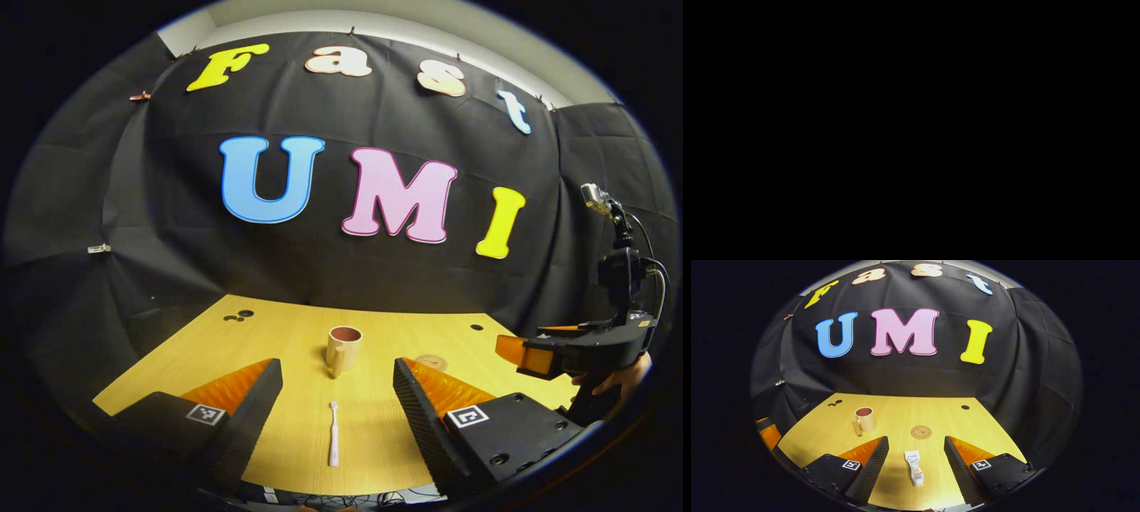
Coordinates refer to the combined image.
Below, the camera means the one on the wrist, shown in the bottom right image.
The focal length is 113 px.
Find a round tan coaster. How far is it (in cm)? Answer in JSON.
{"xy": [921, 432], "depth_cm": 44.7}
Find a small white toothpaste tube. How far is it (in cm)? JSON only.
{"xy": [915, 467], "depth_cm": 26.9}
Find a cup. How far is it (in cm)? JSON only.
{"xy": [865, 419], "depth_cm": 39.5}
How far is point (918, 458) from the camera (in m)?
0.31
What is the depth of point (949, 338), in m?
0.55
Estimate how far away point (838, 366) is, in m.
0.60
